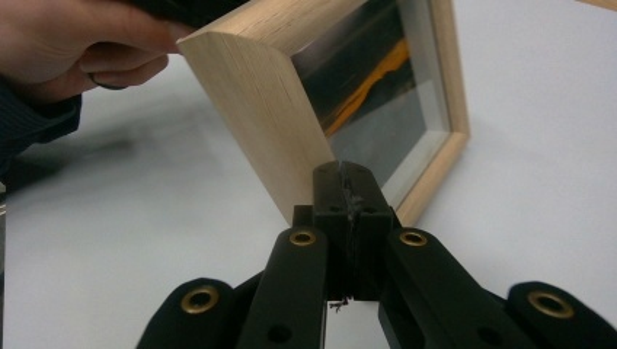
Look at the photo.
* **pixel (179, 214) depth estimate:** 18.7 cm
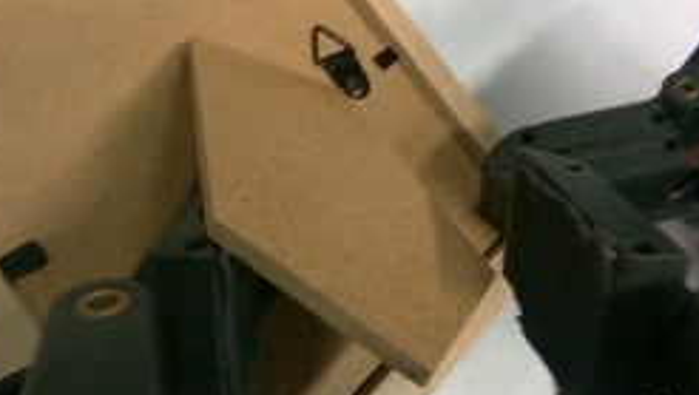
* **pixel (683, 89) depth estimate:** 13.4 cm
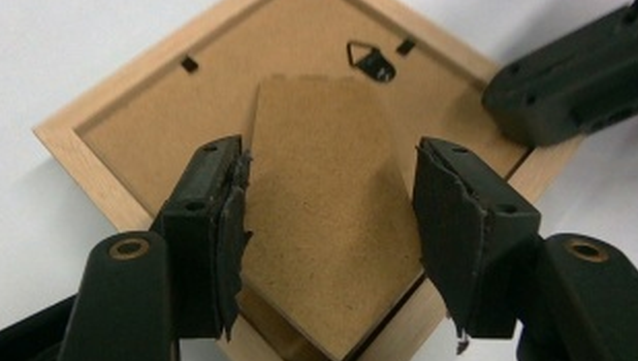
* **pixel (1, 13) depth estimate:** 18.7 cm
